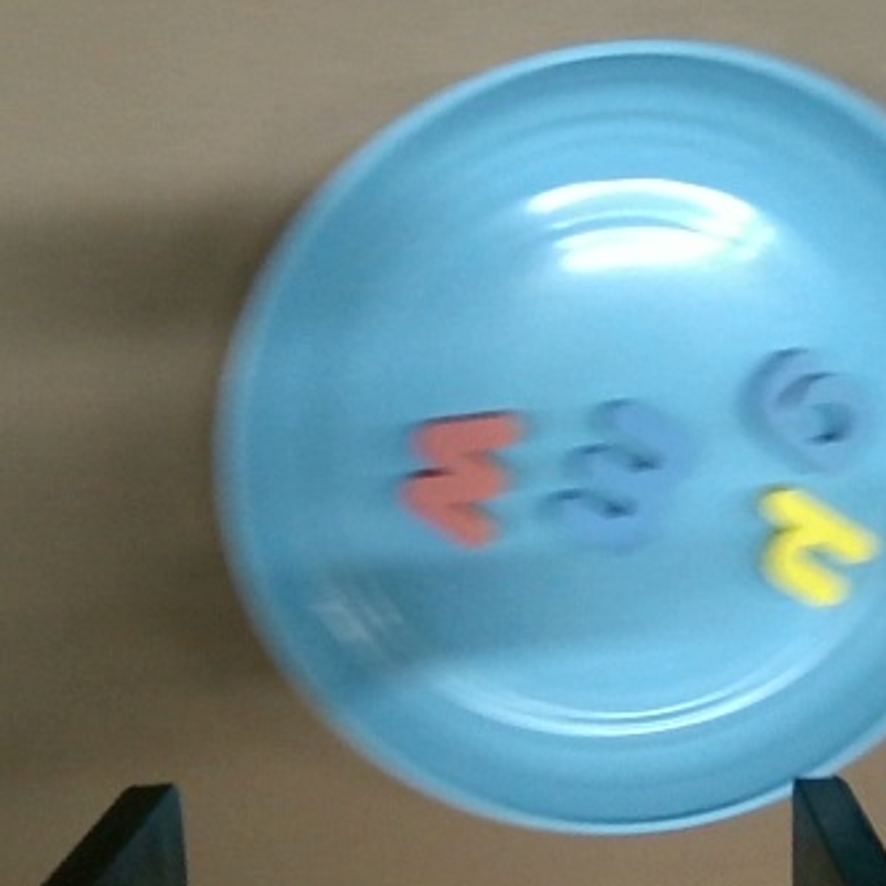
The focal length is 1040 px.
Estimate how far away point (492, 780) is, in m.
0.267
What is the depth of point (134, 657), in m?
0.270
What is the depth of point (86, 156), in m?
0.242
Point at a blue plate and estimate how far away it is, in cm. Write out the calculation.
Position in the image: (633, 385)
Edge pixels: (629, 44), (629, 831)
Apparent size = 831 - 44 = 787 px
Real size ≈ 19.6 cm
Depth = focal length * real size / apparent size = 1040 * 19.6 / 787 = 25.9 cm
